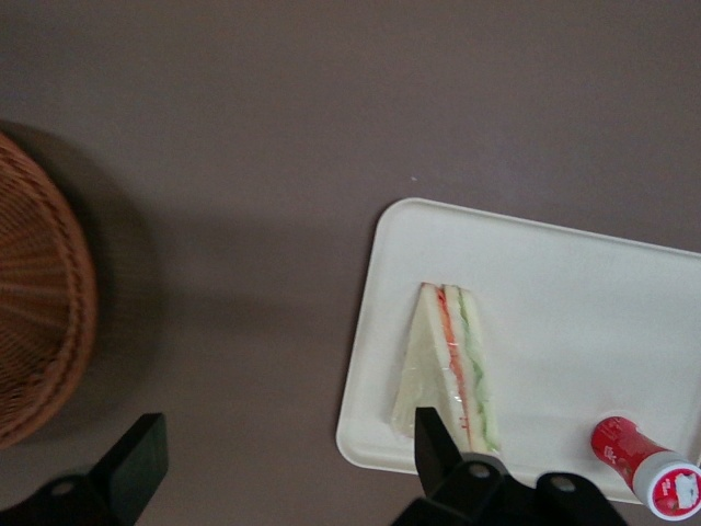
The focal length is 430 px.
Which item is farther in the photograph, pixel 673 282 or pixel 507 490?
pixel 673 282

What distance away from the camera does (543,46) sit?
0.370 metres

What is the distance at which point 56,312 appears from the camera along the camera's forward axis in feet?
1.212

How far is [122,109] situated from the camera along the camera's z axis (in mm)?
360

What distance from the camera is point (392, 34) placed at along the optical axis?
0.363 m

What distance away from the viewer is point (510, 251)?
397 mm

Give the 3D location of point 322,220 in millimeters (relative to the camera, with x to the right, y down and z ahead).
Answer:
(-28, -43, 385)

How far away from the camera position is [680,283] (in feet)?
1.343

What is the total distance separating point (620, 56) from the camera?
37.4 cm

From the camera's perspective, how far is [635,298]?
0.409m

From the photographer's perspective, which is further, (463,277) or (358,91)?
(463,277)

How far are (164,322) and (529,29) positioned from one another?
1.372 feet

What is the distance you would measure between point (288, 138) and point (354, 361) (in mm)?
212

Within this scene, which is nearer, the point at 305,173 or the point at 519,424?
the point at 305,173

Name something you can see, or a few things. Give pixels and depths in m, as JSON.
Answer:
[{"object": "sandwich", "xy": [449, 356], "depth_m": 0.353}, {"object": "round reddish-brown basket", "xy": [33, 318], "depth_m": 0.370}, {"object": "cream tray", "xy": [570, 296], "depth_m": 0.406}, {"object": "small red-capped bottle", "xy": [646, 460], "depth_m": 0.365}]

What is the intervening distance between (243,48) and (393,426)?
0.372 m

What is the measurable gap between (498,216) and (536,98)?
10.9 cm

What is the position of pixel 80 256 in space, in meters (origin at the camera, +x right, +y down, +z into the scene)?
(-0.207, -0.009, 0.320)
